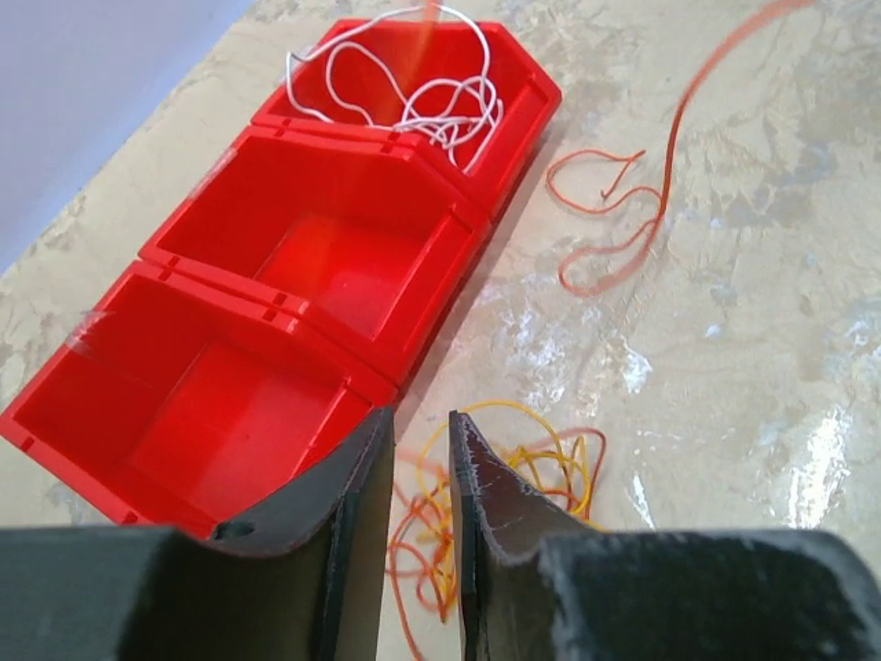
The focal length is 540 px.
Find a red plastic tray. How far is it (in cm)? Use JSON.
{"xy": [190, 398], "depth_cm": 35.9}
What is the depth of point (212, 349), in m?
0.374
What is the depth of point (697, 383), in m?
0.279
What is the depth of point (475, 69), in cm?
37.6
